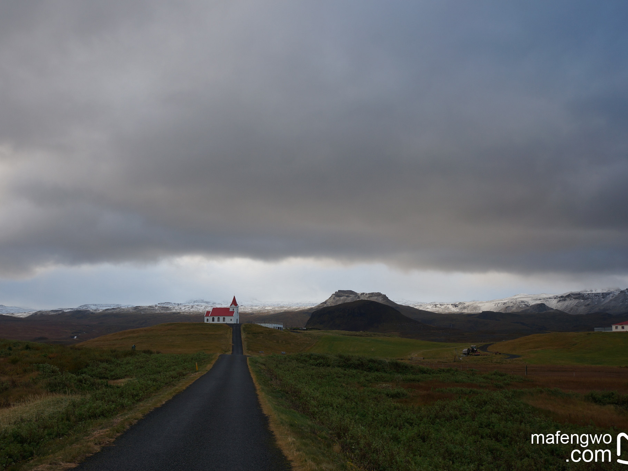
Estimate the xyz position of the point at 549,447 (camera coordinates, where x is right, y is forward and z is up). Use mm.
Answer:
(11574, 17314, -10515)

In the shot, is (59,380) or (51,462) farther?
(59,380)

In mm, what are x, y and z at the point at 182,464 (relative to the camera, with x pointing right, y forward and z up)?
(-4430, 11422, -7766)

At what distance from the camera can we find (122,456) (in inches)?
478

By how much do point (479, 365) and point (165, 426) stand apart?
67.1 m

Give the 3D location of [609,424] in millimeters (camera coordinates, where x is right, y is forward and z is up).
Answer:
(17861, 21383, -11531)

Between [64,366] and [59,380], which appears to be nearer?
[59,380]

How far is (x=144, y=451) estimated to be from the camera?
12810 mm

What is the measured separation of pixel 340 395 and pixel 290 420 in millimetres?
10712

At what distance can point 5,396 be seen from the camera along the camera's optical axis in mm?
24263

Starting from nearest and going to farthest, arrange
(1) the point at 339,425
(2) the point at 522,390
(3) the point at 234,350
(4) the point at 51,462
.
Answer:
(4) the point at 51,462, (1) the point at 339,425, (2) the point at 522,390, (3) the point at 234,350

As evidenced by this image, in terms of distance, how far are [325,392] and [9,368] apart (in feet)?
102

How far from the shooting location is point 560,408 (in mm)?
25839

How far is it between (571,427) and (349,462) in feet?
50.9

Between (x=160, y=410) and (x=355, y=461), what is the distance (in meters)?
12.2

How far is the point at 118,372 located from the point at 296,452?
3315 centimetres

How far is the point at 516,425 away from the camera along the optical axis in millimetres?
20030

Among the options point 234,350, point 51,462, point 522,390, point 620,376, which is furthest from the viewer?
point 234,350

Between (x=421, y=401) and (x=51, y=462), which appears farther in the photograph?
(x=421, y=401)

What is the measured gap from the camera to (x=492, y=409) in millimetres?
23734

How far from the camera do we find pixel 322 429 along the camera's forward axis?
18043mm

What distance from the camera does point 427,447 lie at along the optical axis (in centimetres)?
1687

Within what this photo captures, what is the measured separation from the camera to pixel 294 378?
36.5 metres
